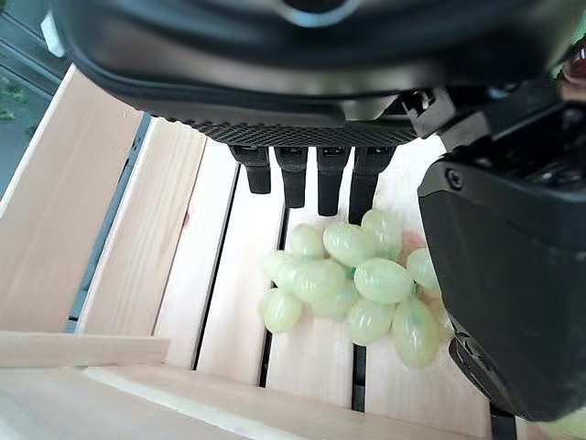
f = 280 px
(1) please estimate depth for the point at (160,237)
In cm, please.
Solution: 27.3 cm
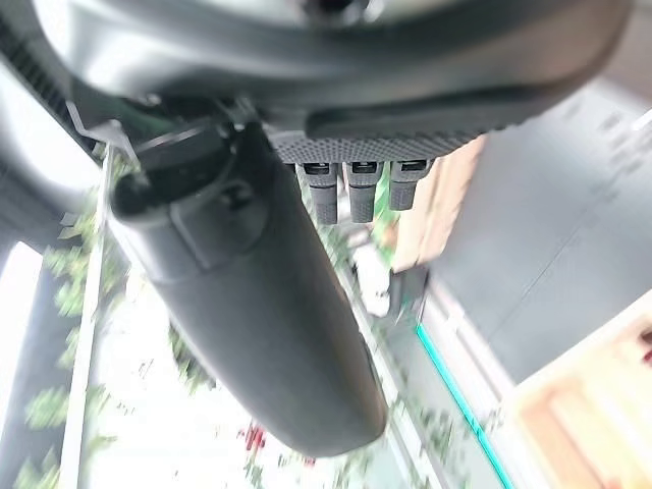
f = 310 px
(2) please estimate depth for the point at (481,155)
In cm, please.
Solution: 58.4 cm
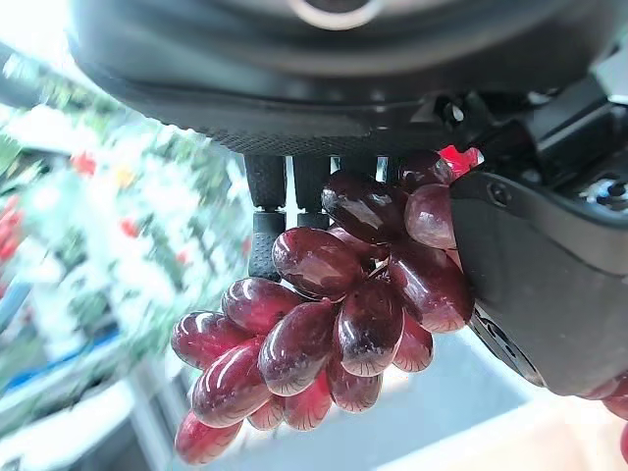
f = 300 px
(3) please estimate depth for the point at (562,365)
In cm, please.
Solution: 7.4 cm
